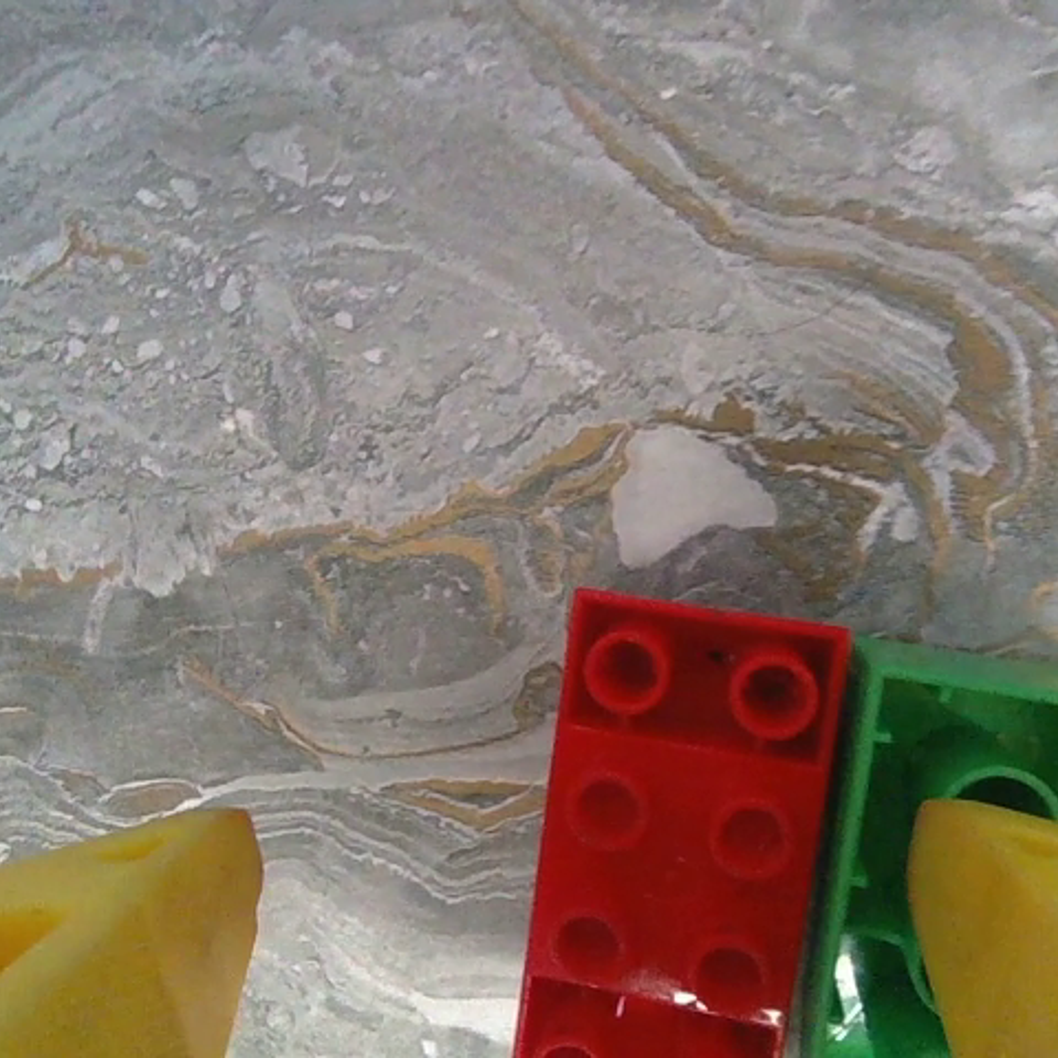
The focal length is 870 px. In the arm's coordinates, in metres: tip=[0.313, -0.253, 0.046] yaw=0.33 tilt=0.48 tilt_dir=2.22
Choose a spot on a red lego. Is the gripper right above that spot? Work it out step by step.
Red lego: pixel (699, 715)
Going straight down, the gripper lands at: (589, 832)
Offset right in the image ≈ 0.012 m
Offset up in the image ≈ 0.013 m
Image right, in the arm's axes = (cos(yaw), sin(yaw)) = (cos(0.33), sin(0.33)) = (0.946, 0.324)
Image up, in the arm's axes = (-sin(yaw), cos(yaw)) = (-0.324, 0.946)
Move = offset right · image right + offset up · image up = 0.012 · (0.946, 0.324) + 0.013 · (-0.324, 0.946) = (0.007, 0.016) m
Goal = tip + move = (0.313, -0.253) + (0.007, 0.016) = (0.320, -0.237) m
Distance to move = √(0.007² + 0.016²) = 0.017 m
Lined up (within 0.02 m)? 0.017 < 0.02, so yes
